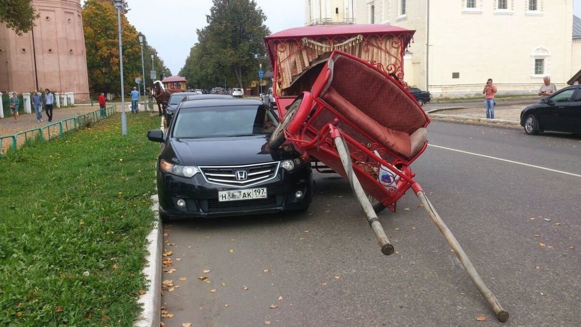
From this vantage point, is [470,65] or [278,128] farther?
[470,65]

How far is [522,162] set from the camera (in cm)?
1120

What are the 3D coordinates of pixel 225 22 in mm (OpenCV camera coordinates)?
(-9425, -20391, 77812)

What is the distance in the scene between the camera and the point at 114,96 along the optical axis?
260ft

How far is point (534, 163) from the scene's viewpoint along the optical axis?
10898 mm

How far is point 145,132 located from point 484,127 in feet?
42.1

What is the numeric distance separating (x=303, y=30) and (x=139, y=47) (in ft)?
239

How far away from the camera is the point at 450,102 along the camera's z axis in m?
42.3

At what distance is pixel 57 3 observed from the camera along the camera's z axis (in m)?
52.3

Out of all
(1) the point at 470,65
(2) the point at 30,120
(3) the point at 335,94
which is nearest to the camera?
(3) the point at 335,94

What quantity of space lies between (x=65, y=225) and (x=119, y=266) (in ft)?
5.30

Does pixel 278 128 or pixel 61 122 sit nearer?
pixel 278 128

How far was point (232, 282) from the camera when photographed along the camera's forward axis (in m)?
4.96

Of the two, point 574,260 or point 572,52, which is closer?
point 574,260

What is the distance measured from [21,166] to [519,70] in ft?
157

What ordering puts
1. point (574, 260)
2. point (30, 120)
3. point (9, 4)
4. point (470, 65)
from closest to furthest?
point (574, 260)
point (9, 4)
point (30, 120)
point (470, 65)

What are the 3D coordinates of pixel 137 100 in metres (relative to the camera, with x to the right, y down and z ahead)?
(-10.63, -4.40, 37.31)

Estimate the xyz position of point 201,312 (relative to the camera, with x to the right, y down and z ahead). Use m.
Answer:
(-0.71, 1.20, 4.32)

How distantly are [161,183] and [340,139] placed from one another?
2538mm

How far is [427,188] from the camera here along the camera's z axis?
8.66 metres

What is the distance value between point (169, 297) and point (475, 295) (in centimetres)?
257

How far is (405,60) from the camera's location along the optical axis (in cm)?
5050

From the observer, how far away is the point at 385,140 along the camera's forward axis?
6312 mm
